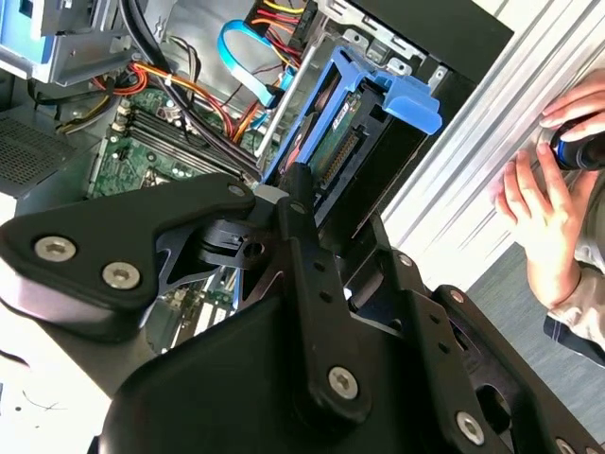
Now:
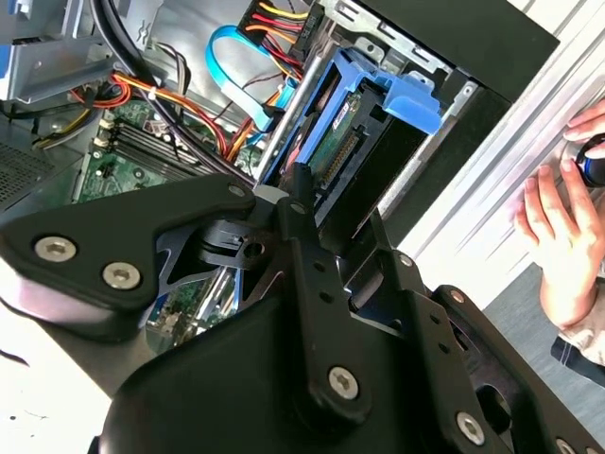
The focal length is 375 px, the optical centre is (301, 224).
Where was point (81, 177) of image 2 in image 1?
[99, 160]
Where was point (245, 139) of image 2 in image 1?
[249, 122]
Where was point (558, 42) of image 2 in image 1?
[512, 32]
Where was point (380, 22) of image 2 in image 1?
[364, 15]
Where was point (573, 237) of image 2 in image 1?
[547, 216]
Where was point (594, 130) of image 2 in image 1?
[565, 116]
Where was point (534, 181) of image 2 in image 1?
[513, 164]
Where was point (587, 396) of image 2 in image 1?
[581, 388]
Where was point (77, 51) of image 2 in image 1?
[102, 43]
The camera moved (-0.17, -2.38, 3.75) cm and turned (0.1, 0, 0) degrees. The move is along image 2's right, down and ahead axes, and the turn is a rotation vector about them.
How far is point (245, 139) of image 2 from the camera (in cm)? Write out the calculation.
Same point in image 1: (249, 122)
Lens distortion: small
Corrected for the turn = (249, 122) rotated by (-0.1, 0, 0) degrees = (249, 123)
Parallax in y = 123 - 139 = -16 px
Pixels from centre = 123 - 224 = -101 px
Depth = (focal length * move down - pixels from centre * move ahead) / parallax = (375 * (-2.38) - (-101) * 3.75) / (-16) = (-892.5 - (-378.75)) / (-16) = -513.75 / (-16) = 32.1 cm
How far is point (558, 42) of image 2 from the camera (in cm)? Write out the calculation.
Same point in image 1: (512, 32)
Lens distortion: small
Corrected for the turn = (512, 32) rotated by (-0.1, 0, 0) degrees = (512, 33)
Parallax in x = 512 - 558 = -46 px
Pixels from centre = 512 - 301 = 211 px
Depth = (focal length * move right - pixels from centre * move ahead) / parallax = (375 * (-0.17) - 211 * 3.75) / (-46) = (-63.75 - 791.25) / (-46) = -855 / (-46) = 18.6 cm
